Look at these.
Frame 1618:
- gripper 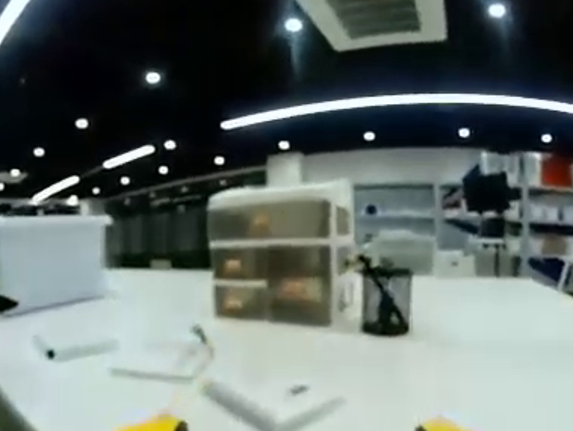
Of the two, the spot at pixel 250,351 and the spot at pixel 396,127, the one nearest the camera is the spot at pixel 250,351.
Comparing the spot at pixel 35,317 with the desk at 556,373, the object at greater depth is the spot at pixel 35,317.
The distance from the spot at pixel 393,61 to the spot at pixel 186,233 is 4.6 m.
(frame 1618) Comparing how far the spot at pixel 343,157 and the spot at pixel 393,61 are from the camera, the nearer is the spot at pixel 393,61.
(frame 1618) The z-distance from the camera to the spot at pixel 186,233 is 5.9 m.
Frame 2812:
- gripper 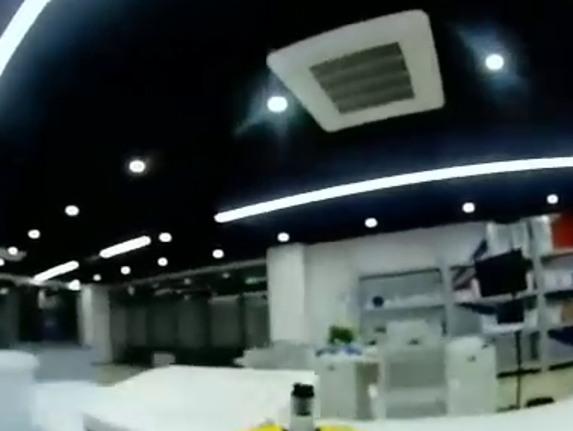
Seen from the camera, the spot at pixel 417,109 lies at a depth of 2.1 m.
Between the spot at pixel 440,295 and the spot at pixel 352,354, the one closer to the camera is the spot at pixel 352,354.
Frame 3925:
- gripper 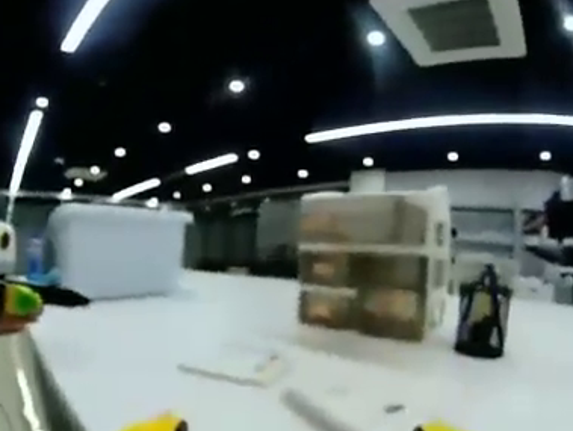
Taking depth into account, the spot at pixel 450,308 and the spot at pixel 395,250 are 0.5 m apart.
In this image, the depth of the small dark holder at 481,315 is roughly 0.4 m.
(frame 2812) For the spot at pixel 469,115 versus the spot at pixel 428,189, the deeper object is the spot at pixel 428,189.
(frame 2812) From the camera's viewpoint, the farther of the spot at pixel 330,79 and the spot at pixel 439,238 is the spot at pixel 439,238.
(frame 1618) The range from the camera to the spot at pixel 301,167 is 6.1 m.
